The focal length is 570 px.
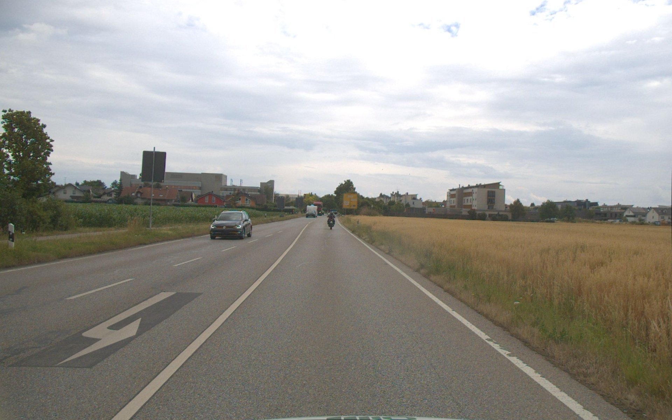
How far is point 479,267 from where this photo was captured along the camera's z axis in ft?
44.7

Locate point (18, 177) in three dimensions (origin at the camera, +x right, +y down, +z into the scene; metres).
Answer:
(-18.27, -1.54, 31.96)

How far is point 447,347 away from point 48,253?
14.6 m

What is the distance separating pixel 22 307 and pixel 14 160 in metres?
29.4

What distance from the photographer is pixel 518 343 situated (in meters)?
6.98

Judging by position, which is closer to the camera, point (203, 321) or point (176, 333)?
point (176, 333)

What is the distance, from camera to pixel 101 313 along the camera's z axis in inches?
329

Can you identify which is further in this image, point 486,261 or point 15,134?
point 15,134

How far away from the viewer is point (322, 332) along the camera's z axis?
738cm

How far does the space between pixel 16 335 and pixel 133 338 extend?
4.90 ft

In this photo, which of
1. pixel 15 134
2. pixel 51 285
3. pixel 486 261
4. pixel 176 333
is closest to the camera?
pixel 176 333

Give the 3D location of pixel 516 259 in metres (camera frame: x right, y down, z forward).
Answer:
(4.07, 1.18, 13.12)

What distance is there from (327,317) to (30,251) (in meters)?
12.8

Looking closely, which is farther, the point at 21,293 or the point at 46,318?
the point at 21,293

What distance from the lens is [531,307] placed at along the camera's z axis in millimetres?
8907

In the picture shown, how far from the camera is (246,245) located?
85.6 feet

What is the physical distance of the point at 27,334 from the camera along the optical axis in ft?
22.8

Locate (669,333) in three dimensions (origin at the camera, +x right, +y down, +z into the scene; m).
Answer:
(3.50, 1.28, 6.03)

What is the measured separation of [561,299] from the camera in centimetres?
932

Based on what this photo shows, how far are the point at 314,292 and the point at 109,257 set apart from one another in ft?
34.5

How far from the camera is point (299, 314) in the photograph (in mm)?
8791

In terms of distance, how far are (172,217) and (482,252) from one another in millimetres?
39759

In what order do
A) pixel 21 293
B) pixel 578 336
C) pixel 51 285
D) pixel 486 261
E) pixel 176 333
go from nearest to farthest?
pixel 578 336 → pixel 176 333 → pixel 21 293 → pixel 51 285 → pixel 486 261
